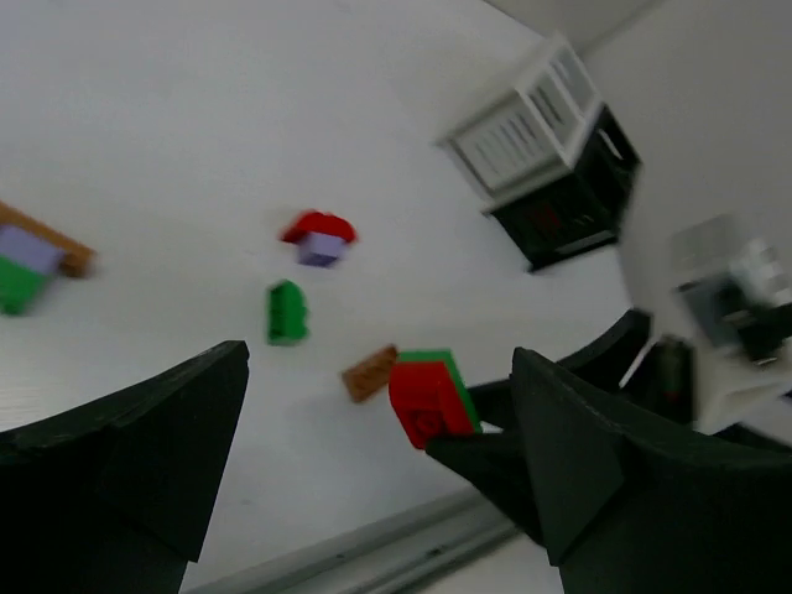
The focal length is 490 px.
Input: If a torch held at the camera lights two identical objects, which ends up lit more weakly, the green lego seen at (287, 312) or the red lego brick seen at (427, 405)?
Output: The green lego
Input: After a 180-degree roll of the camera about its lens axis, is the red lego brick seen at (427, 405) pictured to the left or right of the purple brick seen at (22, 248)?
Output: Left
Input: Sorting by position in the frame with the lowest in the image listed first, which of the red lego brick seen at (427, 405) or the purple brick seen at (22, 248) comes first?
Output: The red lego brick
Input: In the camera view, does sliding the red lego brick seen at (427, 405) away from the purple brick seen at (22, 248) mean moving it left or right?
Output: Right
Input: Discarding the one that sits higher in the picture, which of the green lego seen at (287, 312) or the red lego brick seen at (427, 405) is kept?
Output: The red lego brick
